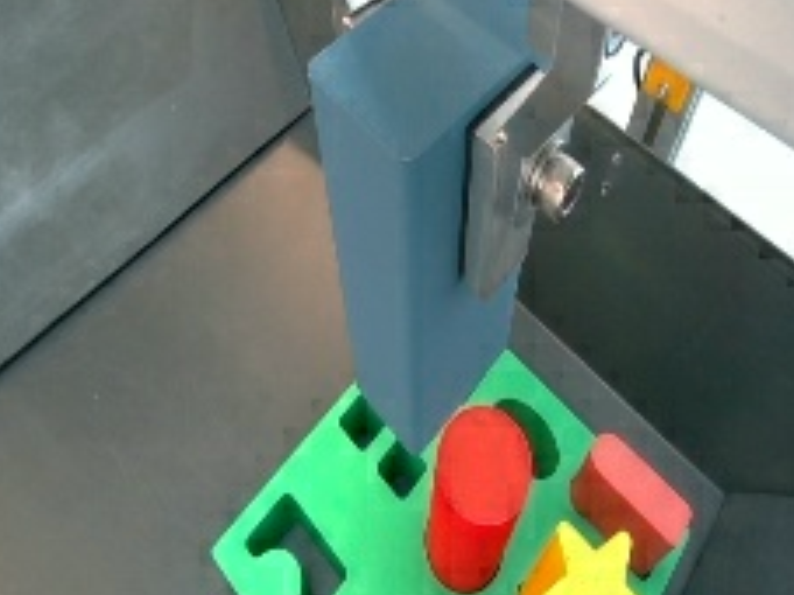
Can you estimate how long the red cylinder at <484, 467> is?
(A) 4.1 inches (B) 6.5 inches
(A)
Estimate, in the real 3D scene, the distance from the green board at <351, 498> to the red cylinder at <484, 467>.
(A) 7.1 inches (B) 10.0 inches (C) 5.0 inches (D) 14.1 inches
(C)
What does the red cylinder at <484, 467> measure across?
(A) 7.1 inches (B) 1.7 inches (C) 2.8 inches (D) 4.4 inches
(B)
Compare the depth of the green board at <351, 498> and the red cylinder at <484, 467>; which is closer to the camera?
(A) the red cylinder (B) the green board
(A)
